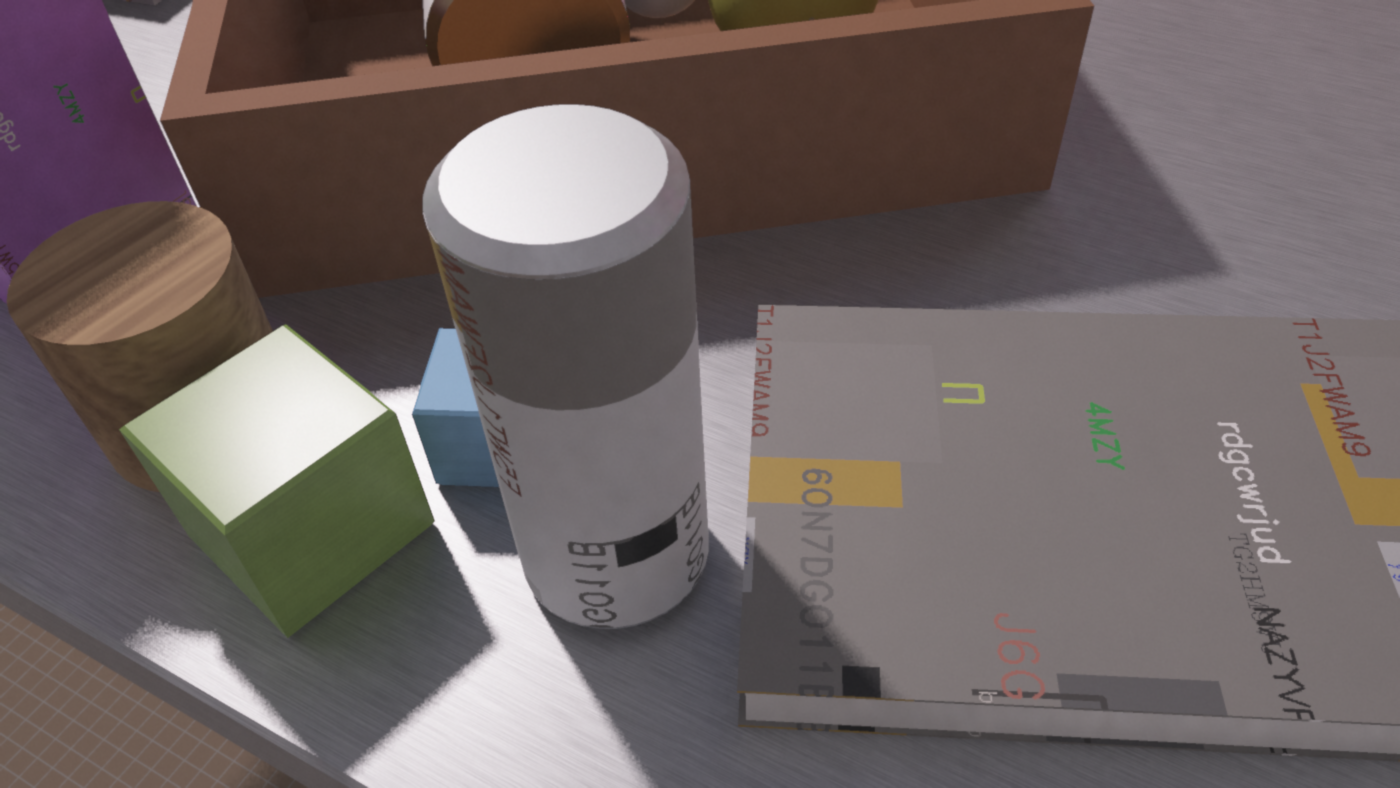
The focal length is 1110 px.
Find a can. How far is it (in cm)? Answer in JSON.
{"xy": [582, 351], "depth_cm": 22.0}
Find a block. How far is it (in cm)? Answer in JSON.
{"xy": [284, 475], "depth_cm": 27.6}
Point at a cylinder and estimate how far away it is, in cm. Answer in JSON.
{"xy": [134, 313], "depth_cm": 29.9}
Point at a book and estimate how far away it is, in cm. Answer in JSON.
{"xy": [1075, 529], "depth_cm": 29.5}
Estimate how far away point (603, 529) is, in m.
0.264
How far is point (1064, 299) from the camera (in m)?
0.382
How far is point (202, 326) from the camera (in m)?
0.306
